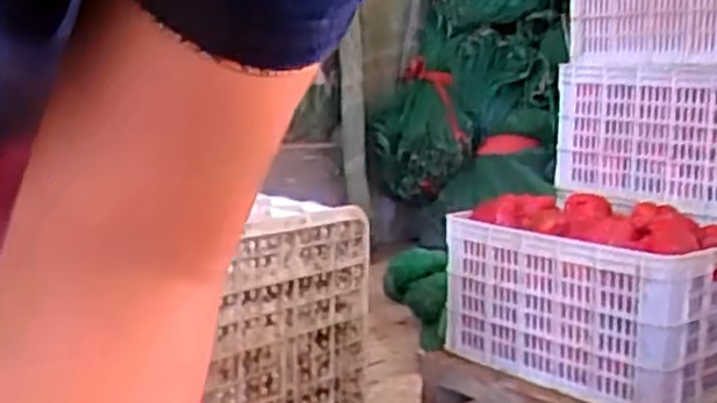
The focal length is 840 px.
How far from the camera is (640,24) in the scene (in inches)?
74.74

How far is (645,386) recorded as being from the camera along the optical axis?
1.392 m

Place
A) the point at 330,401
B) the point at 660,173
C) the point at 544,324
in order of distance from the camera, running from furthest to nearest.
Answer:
the point at 660,173, the point at 544,324, the point at 330,401

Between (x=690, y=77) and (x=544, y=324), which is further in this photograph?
(x=690, y=77)

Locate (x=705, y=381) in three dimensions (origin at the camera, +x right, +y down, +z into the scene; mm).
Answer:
(602, 312, 1418)

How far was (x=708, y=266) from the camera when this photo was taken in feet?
4.608

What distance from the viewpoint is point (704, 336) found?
1.451m

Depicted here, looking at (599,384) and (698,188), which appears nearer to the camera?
(599,384)

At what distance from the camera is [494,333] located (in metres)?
1.676

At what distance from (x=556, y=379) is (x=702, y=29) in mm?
818

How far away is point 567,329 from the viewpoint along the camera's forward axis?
1535mm

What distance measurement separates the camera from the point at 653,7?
6.090 feet

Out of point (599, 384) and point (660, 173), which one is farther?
point (660, 173)

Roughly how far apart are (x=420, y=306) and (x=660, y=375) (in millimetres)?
624

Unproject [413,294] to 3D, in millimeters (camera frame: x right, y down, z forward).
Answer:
(124, 211, 1892)

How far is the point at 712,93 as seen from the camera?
5.622ft

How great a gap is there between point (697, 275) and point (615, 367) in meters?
0.213

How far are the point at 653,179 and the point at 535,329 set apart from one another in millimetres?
450

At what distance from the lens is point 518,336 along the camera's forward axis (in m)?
1.625

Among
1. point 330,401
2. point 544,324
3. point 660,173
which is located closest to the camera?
point 330,401

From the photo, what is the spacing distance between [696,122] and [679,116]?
6.0 centimetres

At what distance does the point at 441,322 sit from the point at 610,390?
462 mm

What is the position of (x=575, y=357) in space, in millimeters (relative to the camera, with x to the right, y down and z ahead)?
(398, 285, 1512)
